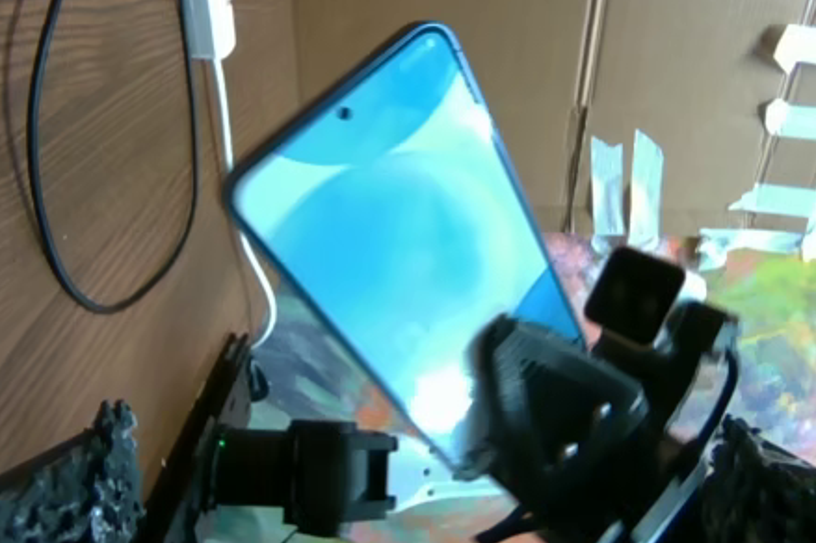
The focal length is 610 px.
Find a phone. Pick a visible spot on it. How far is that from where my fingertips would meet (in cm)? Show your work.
Where the fingertips would meet: at (425, 454), depth: about 9.5 cm
Phone: at (378, 199), depth: about 16.5 cm
Ahead = object depth - fingertip depth = 16.5 - 9.5 = 7.0 cm
Right of the fingertips: about -1.3 cm
Down from the fingertips: about -4.5 cm
Distance = sqrt(ahead^2 + right^2 + down^2) = sqrt(7.0^2 + (-1.3)^2 + (-4.5)^2) = 8.4 cm
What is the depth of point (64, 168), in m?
0.337
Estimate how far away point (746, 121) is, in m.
0.947
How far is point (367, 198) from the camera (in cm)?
16.2
